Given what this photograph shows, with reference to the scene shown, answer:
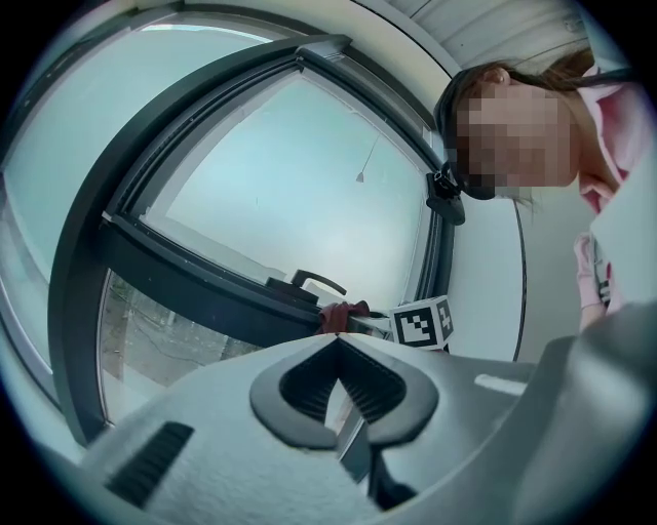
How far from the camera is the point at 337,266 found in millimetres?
406

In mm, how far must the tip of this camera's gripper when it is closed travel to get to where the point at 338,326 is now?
167

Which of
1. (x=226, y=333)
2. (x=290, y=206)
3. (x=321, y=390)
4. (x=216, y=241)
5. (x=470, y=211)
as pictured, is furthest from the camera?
(x=470, y=211)

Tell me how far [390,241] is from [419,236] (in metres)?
0.17

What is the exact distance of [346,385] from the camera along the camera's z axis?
0.09 meters

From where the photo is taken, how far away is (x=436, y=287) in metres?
0.46

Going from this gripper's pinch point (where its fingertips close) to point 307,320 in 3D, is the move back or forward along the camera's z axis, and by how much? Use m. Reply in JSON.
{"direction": "forward", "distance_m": 0.171}

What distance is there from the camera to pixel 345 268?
1.366 feet

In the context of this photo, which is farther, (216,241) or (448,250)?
(448,250)

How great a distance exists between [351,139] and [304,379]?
2.078ft

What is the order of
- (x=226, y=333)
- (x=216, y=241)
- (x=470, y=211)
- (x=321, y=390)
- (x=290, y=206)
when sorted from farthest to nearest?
1. (x=470, y=211)
2. (x=290, y=206)
3. (x=216, y=241)
4. (x=226, y=333)
5. (x=321, y=390)

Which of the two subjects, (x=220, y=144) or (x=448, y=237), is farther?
(x=448, y=237)

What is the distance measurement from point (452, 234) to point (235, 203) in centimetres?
71.0

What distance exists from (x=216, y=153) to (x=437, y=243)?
0.73 meters

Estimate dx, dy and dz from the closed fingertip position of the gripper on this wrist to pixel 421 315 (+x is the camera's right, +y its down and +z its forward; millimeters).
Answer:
(112, 23, 77)

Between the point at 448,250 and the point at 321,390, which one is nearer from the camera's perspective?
the point at 321,390

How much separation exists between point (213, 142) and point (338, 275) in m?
0.48

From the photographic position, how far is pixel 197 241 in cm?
26.4

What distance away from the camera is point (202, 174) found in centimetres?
27.0

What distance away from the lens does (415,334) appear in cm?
18.7

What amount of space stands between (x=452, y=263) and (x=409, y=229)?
207 mm

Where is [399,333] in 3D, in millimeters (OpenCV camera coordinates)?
(96, 108, 200)

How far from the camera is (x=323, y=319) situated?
268 millimetres

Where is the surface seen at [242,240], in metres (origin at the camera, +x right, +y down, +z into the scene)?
(-0.194, -0.039, 0.308)

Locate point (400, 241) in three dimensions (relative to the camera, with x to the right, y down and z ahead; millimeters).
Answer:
(244, -62, 529)

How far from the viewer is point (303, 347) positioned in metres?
0.09

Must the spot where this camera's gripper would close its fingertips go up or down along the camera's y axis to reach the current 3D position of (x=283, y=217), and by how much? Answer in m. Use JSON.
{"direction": "up", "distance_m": 0.150}
